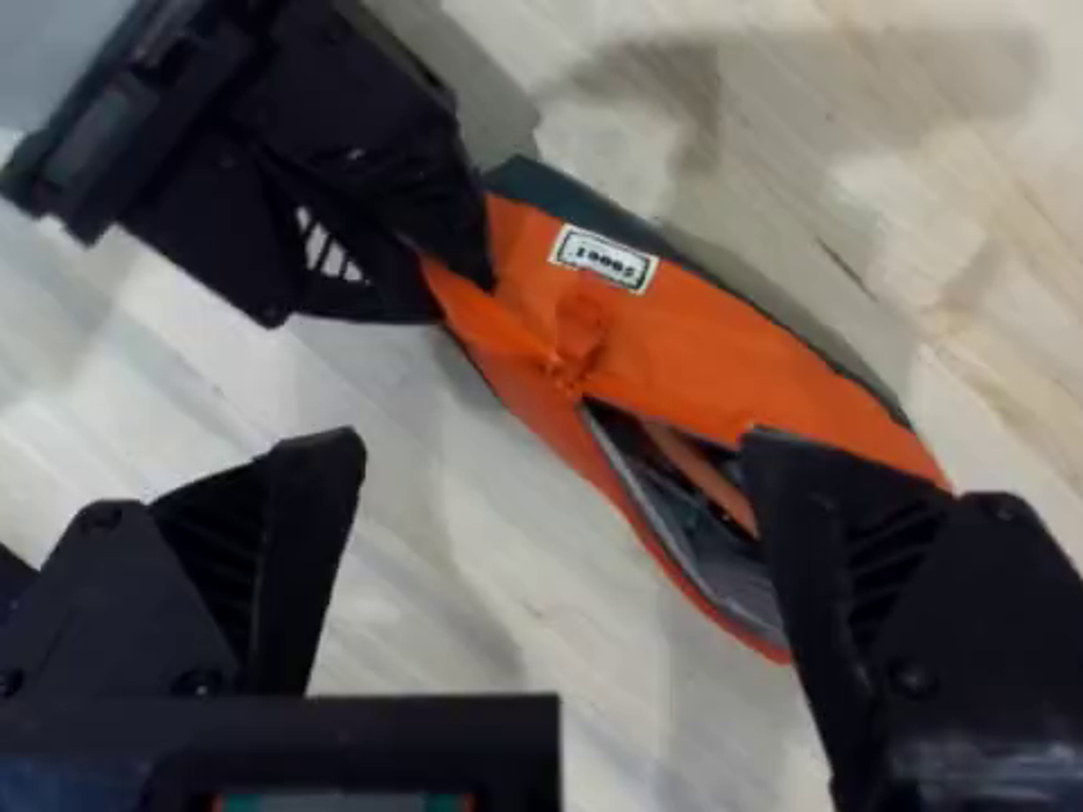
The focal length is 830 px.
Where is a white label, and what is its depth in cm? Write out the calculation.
Location: (585, 249)
Opposite edges: (558, 241), (651, 277)
Span in pixels = sqrt((651 - 558)^2 + (277 - 241)^2) = 100 px
Real span: about 3.5 cm
Depth = focal length * real span / span in pixels = 830 * 3.5 / 100 = 29.1 cm
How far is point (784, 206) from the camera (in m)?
0.324
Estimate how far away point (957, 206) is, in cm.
31.7
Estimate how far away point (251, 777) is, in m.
0.093
